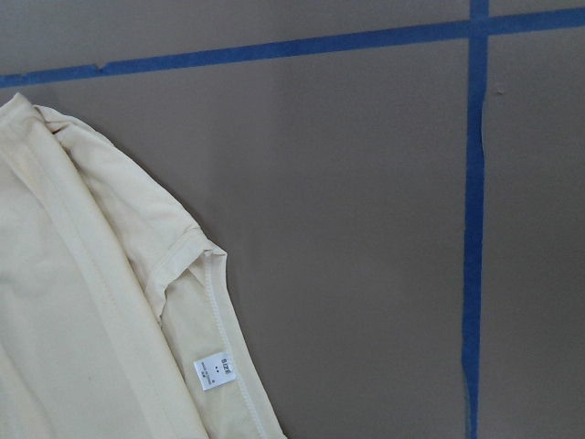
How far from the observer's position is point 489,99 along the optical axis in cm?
23.8

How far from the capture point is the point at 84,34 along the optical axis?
31.5cm

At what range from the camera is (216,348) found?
0.929ft

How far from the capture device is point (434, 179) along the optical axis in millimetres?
248

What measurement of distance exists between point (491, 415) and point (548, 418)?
0.030 meters

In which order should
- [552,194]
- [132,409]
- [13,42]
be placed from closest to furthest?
[552,194] < [132,409] < [13,42]

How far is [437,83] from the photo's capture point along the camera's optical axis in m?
0.246

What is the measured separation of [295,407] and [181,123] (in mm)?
208

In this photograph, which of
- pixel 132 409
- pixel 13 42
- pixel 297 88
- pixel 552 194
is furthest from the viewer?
pixel 13 42

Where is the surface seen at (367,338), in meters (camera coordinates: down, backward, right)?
(0.075, -0.263, 0.046)

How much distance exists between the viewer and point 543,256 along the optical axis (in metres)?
0.233

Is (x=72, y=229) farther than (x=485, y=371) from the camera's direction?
Yes

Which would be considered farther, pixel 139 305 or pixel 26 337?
pixel 26 337

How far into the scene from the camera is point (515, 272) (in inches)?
9.33

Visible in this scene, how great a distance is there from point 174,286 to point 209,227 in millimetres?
50

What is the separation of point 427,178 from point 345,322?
102 millimetres

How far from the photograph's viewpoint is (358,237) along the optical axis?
26.3cm

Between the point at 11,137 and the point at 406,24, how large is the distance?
0.989ft

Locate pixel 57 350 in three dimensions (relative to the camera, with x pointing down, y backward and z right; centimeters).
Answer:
(10.4, -33.1, -18.5)

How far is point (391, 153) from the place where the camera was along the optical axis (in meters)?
0.255

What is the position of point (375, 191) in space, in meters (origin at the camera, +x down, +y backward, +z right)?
(-0.016, -0.259, 0.050)

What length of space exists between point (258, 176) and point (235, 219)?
0.111 feet

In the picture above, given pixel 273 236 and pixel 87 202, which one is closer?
pixel 273 236
